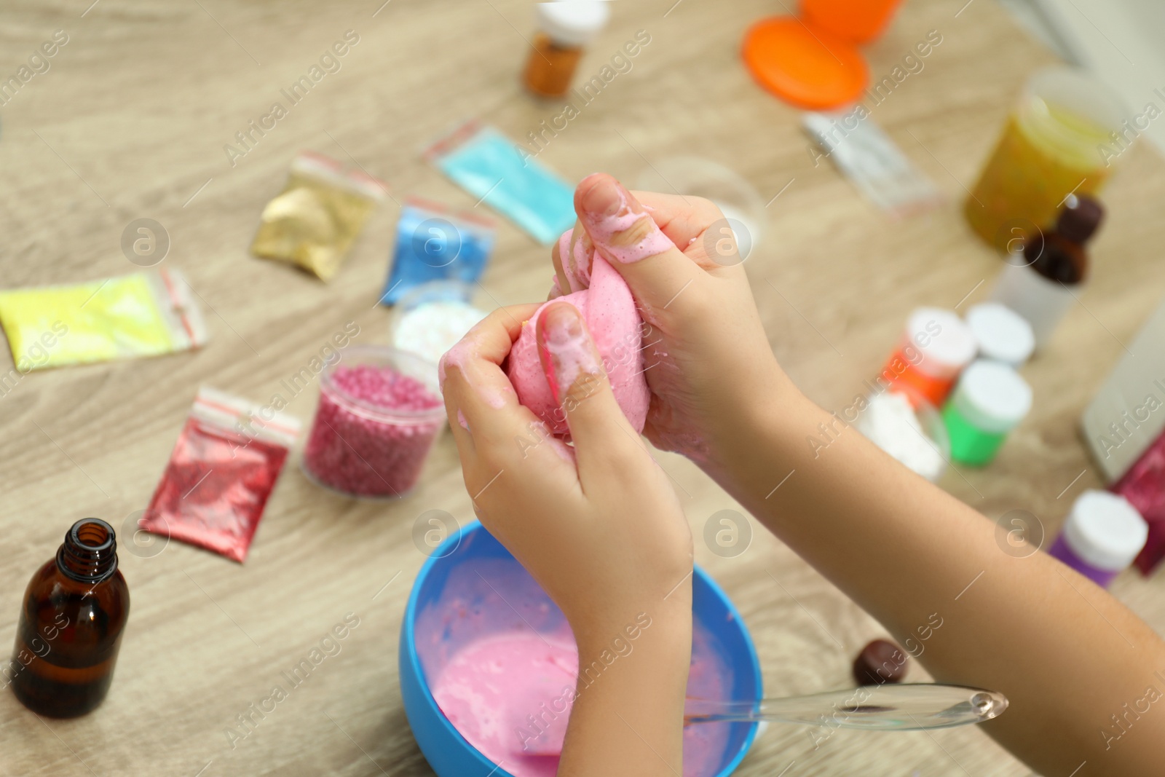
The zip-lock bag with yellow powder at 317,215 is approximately 55 mm in width.
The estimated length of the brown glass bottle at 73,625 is 67 mm.
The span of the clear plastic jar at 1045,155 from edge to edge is 58 mm.
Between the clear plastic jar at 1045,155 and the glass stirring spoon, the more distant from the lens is the clear plastic jar.
